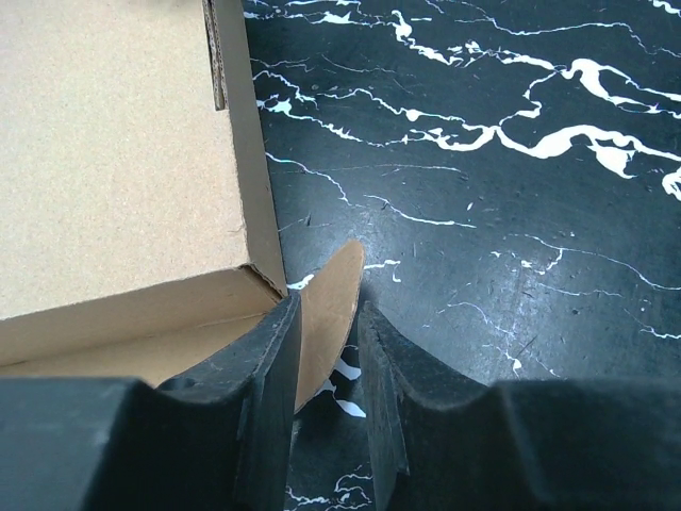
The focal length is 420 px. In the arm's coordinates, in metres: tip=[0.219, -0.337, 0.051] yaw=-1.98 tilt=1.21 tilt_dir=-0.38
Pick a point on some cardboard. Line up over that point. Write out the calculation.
Cardboard: at (140, 252)
Spot straight below the gripper: (328, 313)
Offset right in the image ≈ -0.060 m
Offset up in the image ≈ 0.015 m
Image right, in the arm's axes = (cos(yaw), sin(yaw)) = (cos(-1.98), sin(-1.98)) = (-0.398, -0.917)
Image up, in the arm's axes = (-sin(yaw), cos(yaw)) = (0.917, -0.398)
Move = offset right × image right + offset up × image up = -0.060 × (-0.398, -0.917) + 0.015 × (0.917, -0.398) = (0.038, 0.049) m
Target = tip + move = (0.219, -0.337) + (0.038, 0.049) = (0.257, -0.288) m
Length of the move = √(0.038² + 0.049²) = 0.062 m
Lined up to begin with (within 0.02 m)? 0.062 ≥ 0.02, so no
